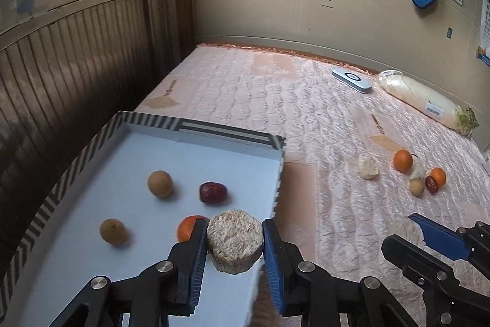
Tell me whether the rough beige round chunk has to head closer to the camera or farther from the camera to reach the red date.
Farther.
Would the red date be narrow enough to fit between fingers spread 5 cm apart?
Yes.
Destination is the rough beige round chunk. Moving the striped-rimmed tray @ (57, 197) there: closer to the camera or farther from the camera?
Closer.
